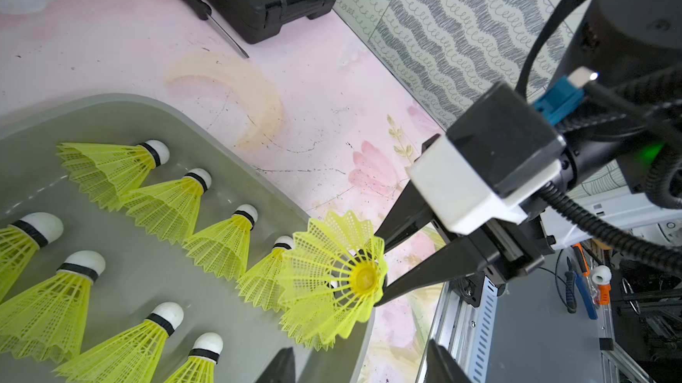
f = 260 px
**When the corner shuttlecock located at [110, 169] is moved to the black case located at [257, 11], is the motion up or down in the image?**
Up.

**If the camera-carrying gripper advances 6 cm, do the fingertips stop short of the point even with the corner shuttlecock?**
Yes.

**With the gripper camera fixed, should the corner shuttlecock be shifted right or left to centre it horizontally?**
Right.

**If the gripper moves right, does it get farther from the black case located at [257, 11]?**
Yes.

